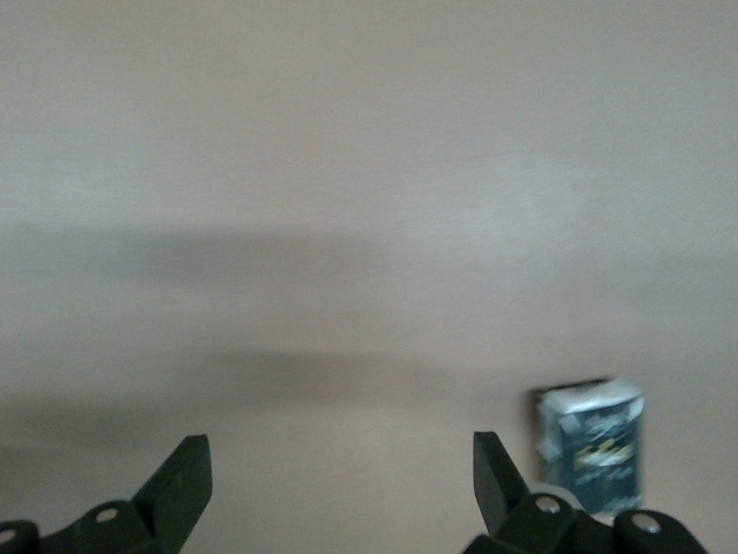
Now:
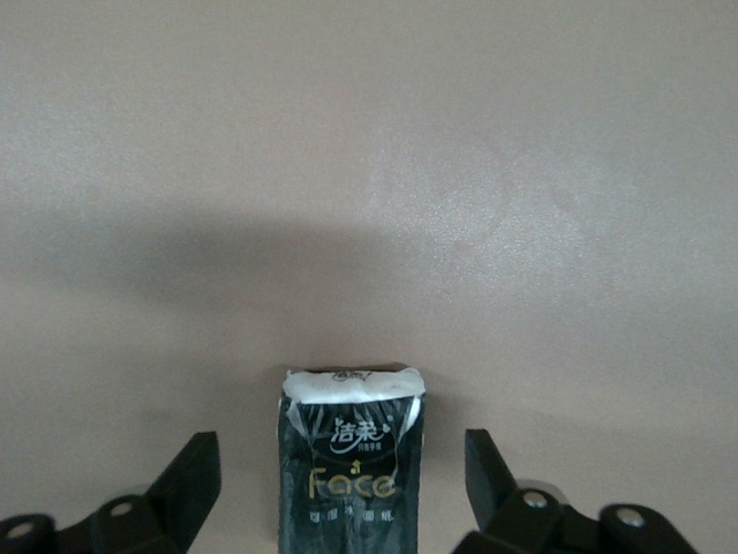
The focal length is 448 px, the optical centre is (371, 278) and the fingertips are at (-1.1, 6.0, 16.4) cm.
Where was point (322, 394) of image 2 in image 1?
[578, 404]
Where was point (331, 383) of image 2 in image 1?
[581, 394]
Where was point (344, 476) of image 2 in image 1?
[594, 454]
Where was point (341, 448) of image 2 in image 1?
[592, 437]
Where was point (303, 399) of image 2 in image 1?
[569, 409]
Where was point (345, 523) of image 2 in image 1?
[597, 483]
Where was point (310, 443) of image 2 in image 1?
[573, 437]
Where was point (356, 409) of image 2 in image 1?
[600, 411]
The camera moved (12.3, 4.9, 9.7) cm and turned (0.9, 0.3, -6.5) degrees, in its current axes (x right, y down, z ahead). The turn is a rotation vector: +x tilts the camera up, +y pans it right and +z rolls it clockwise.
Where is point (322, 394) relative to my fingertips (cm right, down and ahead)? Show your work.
Match in image 1: (578, 404)
Lens distortion: small
With the camera's turn undone = (578, 404) rotated by (-0.9, -0.3, 6.5) degrees = (560, 434)
Parallax in x = 560 - 322 = 238 px
Pixels from centre = 560 - 371 = 189 px
Depth = (focal length × move right - pixels from centre × move ahead) / parallax = (448 × 12.3 - 189 × 9.7) / 238 = (5510.4 - 1833.3) / 238 = 3677.1 / 238 = 15.4 cm
Right of the camera = (x - centre x) × depth / focal length = (322 - 371) × 15.4 / 448 = -1.7 cm
Down from the camera = (y - centre y) × depth / focal length = (394 - 278) × 15.4 / 448 = 4.0 cm
Offset = (right, down, depth) - fingertips = (-1.7, 4.0, 15.4) - (-1.1, 6.0, 16.4) = (-0.6, -2.0, -1.0) cm
Between the fingers? no
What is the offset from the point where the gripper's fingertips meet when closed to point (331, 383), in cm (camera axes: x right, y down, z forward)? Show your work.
Match in image 1: (581, 394)
Lens distortion: small
With the camera's turn undone = (581, 394) rotated by (-0.9, -0.3, 6.5) degrees = (564, 424)
Parallax in x = 564 - 331 = 233 px
Pixels from centre = 564 - 371 = 193 px
Depth = (focal length × move right - pixels from centre × move ahead) / parallax = (448 × 12.3 - 193 × 9.7) / 233 = (5510.4 - 1872.1) / 233 = 3638.3 / 233 = 15.6 cm
Right of the camera = (x - centre x) × depth / focal length = (331 - 371) × 15.6 / 448 = -1.4 cm
Down from the camera = (y - centre y) × depth / focal length = (383 - 278) × 15.6 / 448 = 3.7 cm
Offset = (right, down, depth) - fingertips = (-1.4, 3.7, 15.6) - (-1.1, 6.0, 16.4) = (-0.3, -2.3, -0.8) cm
Between the fingers? no
